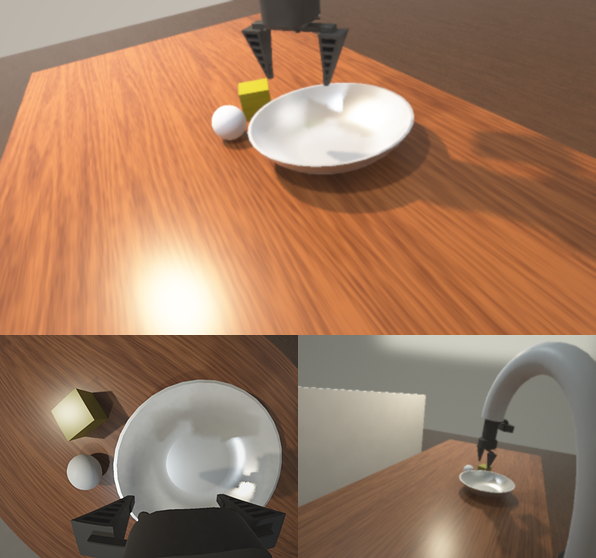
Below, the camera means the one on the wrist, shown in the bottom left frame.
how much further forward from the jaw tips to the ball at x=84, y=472 4.7 centimeters.
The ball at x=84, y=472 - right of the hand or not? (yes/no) No.
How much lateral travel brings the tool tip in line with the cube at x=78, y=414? Left 9.5 centimeters.
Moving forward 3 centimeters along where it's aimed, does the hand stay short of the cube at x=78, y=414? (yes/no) Yes.
